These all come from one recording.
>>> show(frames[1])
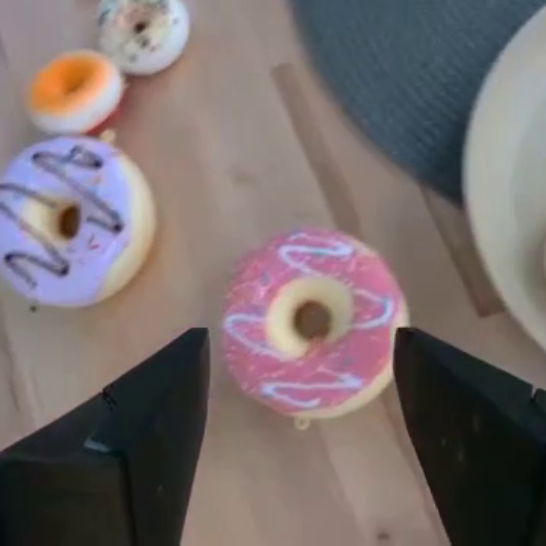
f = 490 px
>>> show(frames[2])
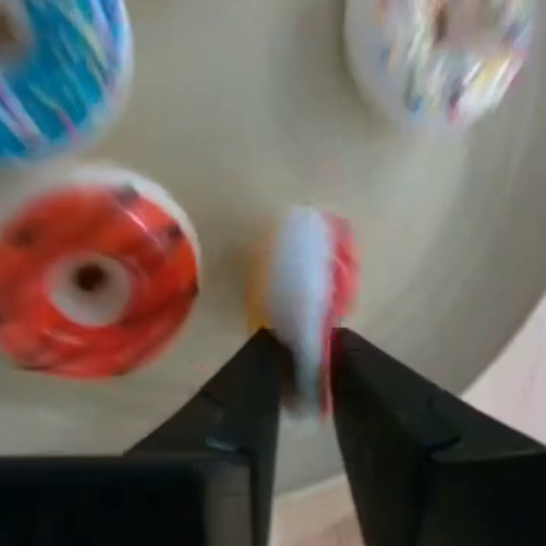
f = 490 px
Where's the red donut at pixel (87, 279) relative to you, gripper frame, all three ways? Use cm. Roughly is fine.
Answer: left: 5 cm, then up: 2 cm, then back: 0 cm
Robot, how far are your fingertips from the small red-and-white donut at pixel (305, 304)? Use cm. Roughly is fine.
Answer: roughly 2 cm
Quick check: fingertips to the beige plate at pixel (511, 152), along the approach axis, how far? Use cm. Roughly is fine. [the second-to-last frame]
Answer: roughly 13 cm
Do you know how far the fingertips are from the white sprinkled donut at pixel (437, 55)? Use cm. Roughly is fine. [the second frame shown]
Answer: roughly 7 cm
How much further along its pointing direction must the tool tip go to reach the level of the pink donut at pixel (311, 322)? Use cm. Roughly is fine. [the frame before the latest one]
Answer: roughly 10 cm
